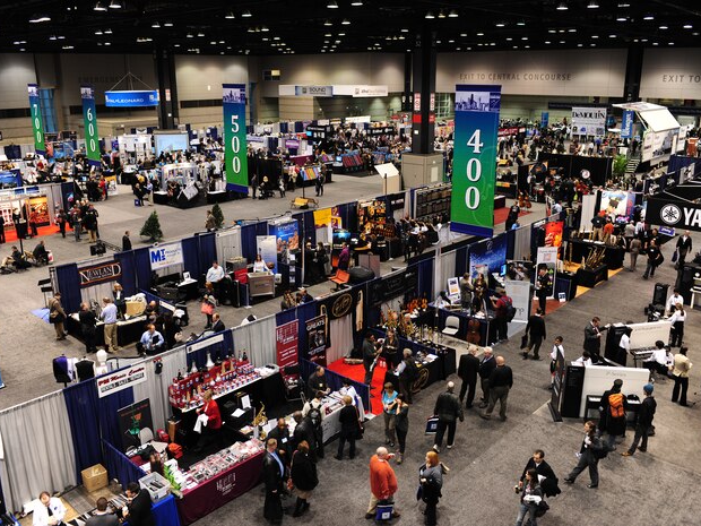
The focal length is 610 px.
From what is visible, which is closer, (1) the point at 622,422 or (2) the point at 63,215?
(1) the point at 622,422

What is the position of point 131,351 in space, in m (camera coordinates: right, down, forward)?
(-5.57, 2.25, 15.60)

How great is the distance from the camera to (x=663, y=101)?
50198mm

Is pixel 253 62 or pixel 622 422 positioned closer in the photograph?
pixel 622 422

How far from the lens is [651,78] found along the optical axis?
46.7 m

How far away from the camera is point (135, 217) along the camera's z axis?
28.8 meters

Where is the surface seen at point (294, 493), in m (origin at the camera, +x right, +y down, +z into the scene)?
(-0.86, 3.54, 9.42)

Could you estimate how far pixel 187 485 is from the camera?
9297mm

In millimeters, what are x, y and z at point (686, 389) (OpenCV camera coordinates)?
(6987, 2630, 12796)

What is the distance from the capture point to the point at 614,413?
10.7 m

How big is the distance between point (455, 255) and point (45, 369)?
11.1m

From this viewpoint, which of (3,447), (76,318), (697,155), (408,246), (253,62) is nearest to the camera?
(3,447)

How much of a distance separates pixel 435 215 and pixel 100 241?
45.7 ft

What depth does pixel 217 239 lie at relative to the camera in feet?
63.3

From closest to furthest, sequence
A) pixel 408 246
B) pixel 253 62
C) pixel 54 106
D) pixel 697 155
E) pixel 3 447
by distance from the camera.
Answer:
1. pixel 3 447
2. pixel 408 246
3. pixel 697 155
4. pixel 54 106
5. pixel 253 62

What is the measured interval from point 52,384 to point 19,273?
29.5 ft

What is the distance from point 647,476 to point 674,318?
6.26 meters

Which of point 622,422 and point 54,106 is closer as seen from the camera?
point 622,422

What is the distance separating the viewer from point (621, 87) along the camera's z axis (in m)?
48.0

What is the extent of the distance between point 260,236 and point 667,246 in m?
16.4

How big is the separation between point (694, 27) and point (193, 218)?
25.6 m

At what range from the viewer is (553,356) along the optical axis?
13.4 metres

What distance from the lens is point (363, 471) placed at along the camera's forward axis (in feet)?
34.5
